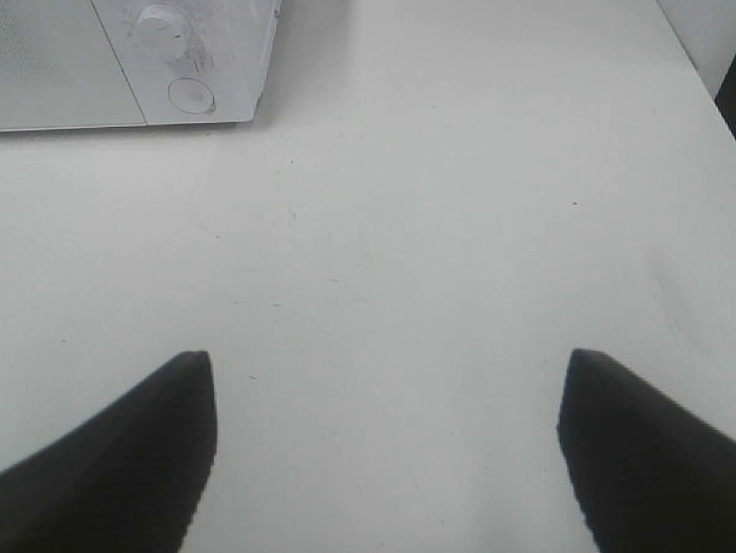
1. Q: lateral offset of the microwave at (102, 46) from the end effector's fingertips. Roughly is fine.
Left: 21 cm.
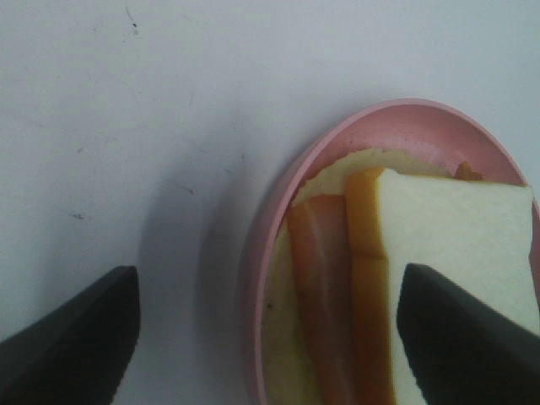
2. Q: lateral offset of the pink plate at (430, 130) from the end effector's fingertips. Roughly is fine.
Right: 9 cm.
